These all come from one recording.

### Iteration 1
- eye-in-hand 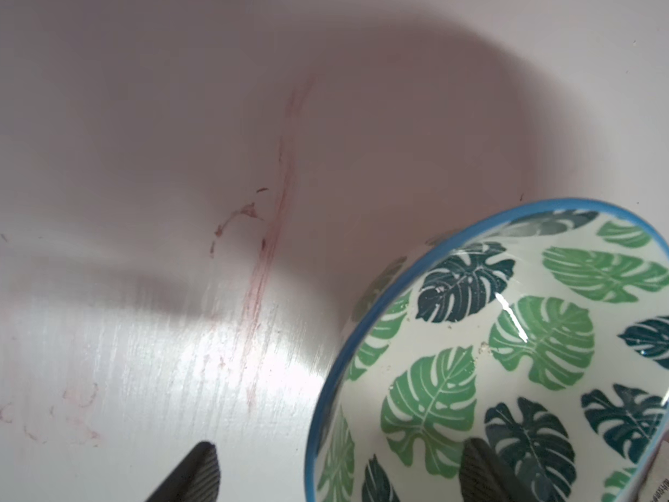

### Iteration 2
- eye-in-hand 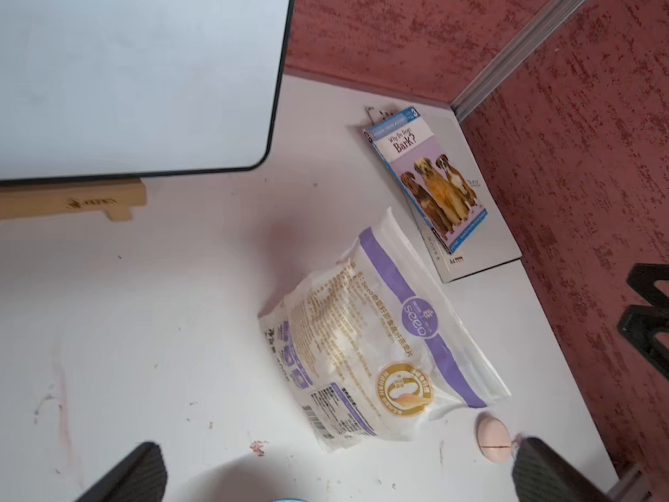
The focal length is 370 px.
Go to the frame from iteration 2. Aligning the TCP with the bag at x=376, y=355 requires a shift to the right.
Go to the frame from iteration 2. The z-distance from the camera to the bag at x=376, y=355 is 28.7 cm.
